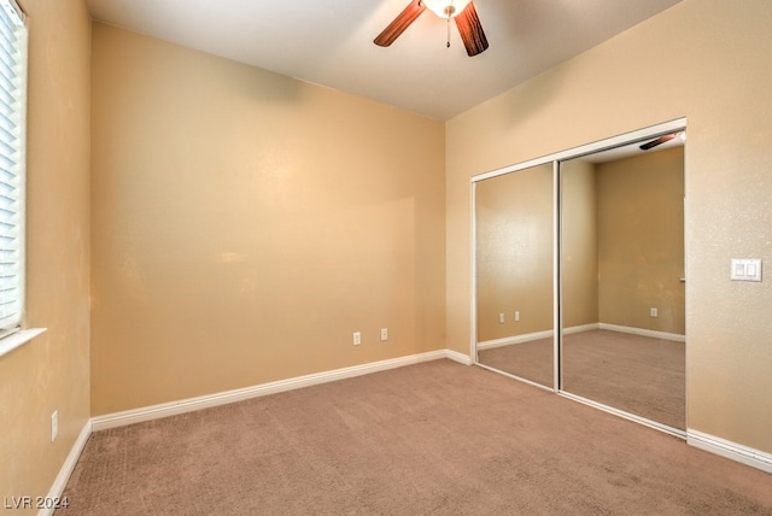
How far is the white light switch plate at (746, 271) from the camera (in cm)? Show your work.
Edges: (730, 270), (761, 270)
Physical size ≈ 17.6 cm
Apparent size = 761 − 730 = 31 px
Focal length ≈ 360 px
Distance = focal length × physical size ÷ apparent size = 360 × 17.6 ÷ 31 = 204.4 cm
